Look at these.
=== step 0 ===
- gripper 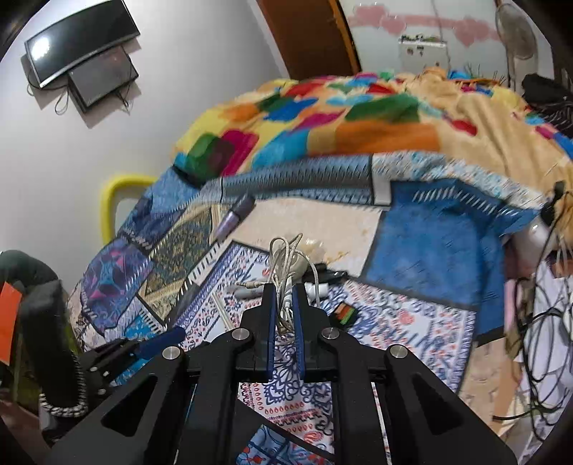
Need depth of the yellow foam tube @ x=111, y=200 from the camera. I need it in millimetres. about 921 millimeters
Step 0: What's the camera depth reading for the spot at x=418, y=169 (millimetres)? about 260 millimeters
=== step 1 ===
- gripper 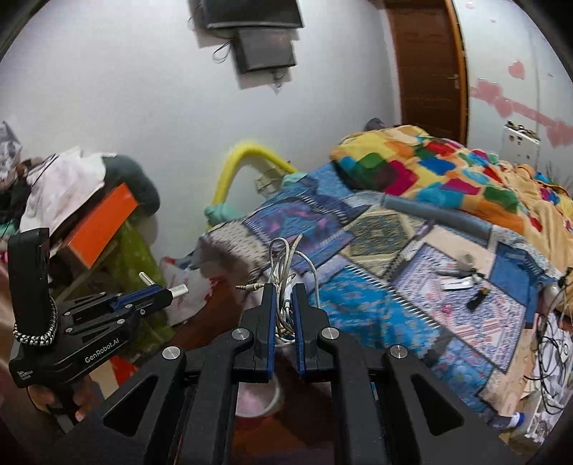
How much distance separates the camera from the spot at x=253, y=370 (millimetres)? about 64 millimeters
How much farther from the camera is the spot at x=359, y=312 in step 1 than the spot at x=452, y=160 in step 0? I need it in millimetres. 133 millimeters
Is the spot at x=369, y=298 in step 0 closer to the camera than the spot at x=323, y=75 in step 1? yep
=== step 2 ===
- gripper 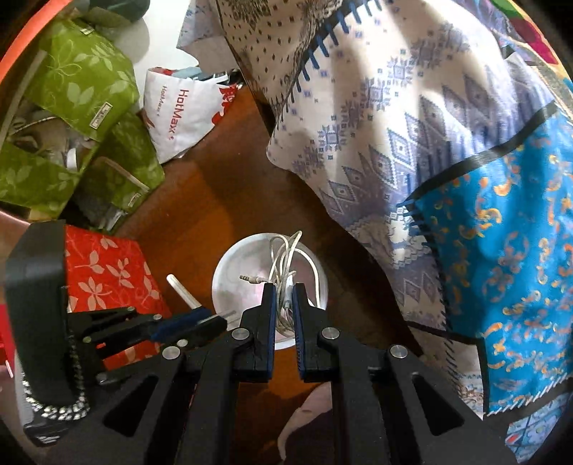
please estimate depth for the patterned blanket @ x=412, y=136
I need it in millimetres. about 100 millimeters
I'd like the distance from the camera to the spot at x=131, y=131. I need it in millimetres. about 487 millimeters
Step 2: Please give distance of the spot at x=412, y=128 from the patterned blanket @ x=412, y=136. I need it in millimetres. about 5 millimeters
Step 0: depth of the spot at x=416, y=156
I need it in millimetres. about 259 millimeters
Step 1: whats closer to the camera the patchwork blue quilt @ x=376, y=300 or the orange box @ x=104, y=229 the patchwork blue quilt
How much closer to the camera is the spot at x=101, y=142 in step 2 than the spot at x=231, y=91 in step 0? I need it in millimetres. 1260 millimeters
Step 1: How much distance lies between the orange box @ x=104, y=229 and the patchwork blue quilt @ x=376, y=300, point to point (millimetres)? about 669 millimeters
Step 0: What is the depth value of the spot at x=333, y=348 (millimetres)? about 68 millimeters
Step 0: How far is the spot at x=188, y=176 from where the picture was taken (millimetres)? about 684 millimeters
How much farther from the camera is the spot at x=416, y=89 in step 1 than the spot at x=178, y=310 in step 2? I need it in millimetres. 1291 millimeters
